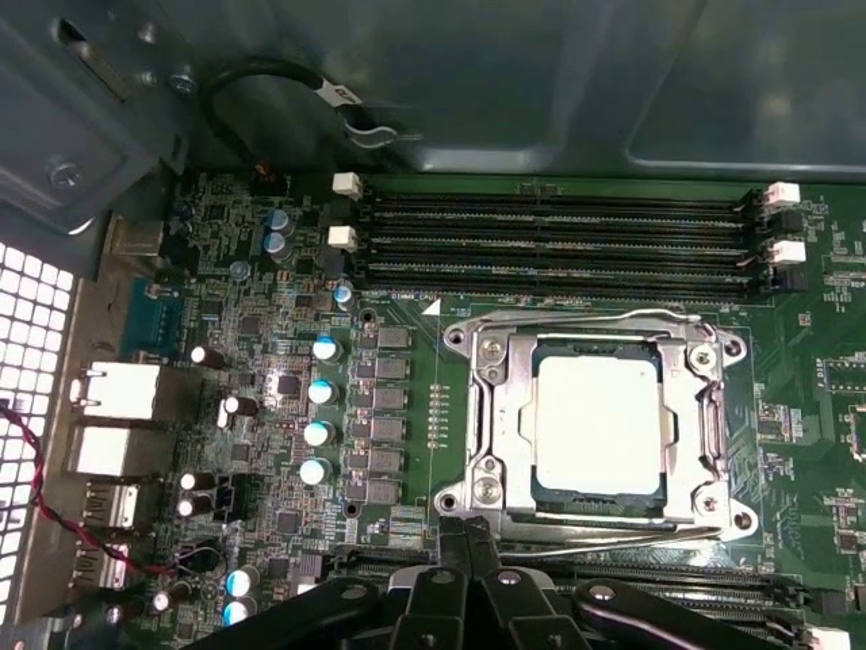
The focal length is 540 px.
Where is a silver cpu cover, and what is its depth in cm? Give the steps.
Location: (597, 436)
Opposite edges: (468, 427), (725, 425)
Apparent size = sqrt((725 - 468)**2 + (427 - 425)**2) = 257 px
Actual size ~ 8.3 cm
Distance = focal length * actual size / apparent size = 540 * 8.3 / 257 = 17.4 cm
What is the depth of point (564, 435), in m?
0.172
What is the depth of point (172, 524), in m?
0.180
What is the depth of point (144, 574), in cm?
17.1
